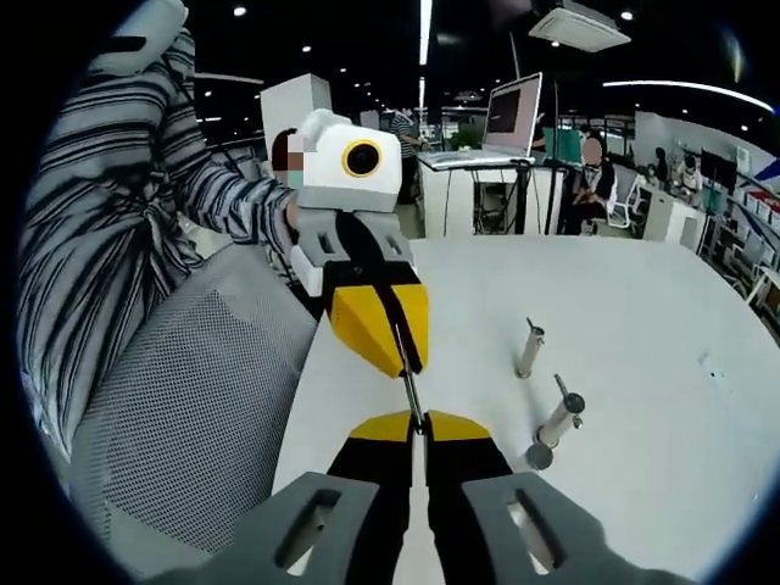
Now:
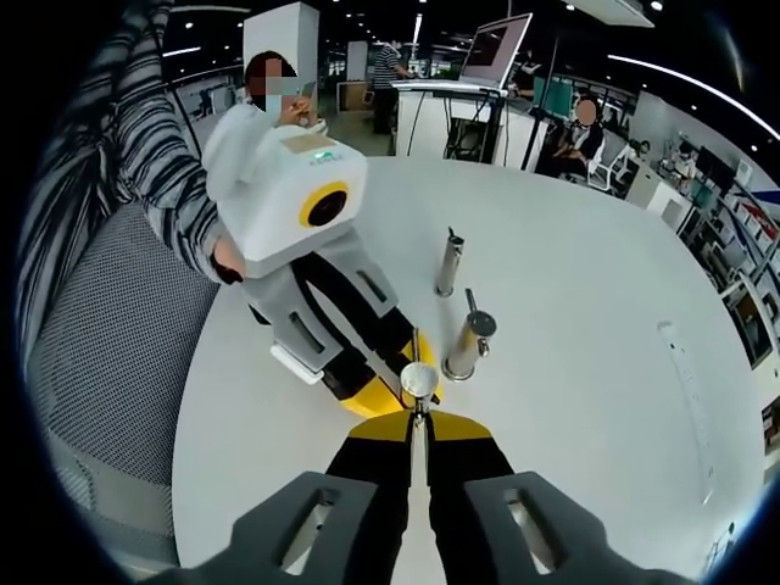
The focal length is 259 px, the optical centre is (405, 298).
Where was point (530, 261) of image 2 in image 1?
[586, 330]
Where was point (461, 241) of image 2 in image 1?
[542, 332]
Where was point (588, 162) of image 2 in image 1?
[605, 203]
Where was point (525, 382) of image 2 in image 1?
[599, 439]
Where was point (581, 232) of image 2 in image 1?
[621, 288]
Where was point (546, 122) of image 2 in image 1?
[561, 171]
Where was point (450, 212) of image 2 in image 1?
[509, 294]
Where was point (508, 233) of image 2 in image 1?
[563, 306]
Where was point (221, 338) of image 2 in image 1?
[312, 433]
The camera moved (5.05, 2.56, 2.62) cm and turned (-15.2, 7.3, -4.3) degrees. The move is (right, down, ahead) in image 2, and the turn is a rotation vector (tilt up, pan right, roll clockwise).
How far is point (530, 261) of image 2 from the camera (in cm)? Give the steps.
Same point in image 1: (586, 330)
Lens distortion: too large to triangulate
Estimated depth ≈ 29.2 cm
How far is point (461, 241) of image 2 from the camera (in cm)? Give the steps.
Same point in image 1: (542, 332)
Lens distortion: too large to triangulate
Estimated depth ≈ 20.2 cm
